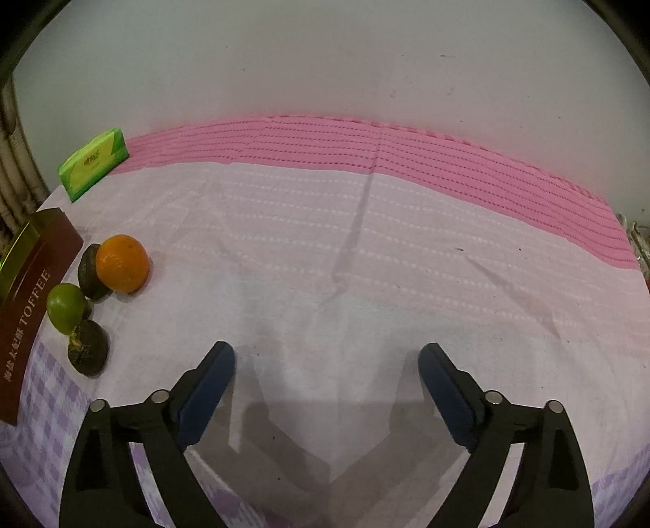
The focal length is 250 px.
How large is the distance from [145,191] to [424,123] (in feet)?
1.179

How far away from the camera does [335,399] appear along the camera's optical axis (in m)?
0.102

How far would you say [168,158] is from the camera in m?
0.260

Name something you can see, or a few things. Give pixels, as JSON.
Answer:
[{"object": "green box", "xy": [94, 162]}]

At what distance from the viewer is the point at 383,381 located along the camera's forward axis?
0.107 meters

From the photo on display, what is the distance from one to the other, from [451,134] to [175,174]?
356mm

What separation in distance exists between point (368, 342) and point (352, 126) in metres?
0.280

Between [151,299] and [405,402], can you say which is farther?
[151,299]

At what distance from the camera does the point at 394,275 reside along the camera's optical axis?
0.143m

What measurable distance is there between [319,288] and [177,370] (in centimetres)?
9.1

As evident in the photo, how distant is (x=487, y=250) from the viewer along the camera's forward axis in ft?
0.522

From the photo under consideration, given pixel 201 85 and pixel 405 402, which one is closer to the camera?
pixel 405 402

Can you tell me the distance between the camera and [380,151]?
0.784ft

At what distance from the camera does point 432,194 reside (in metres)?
0.196

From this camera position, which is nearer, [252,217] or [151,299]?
[151,299]

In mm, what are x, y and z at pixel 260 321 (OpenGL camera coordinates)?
(-34, -24, -126)

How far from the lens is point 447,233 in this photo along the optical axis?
0.167 m

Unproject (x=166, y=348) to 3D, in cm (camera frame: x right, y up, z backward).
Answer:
(-9.0, -4.1, -11.5)
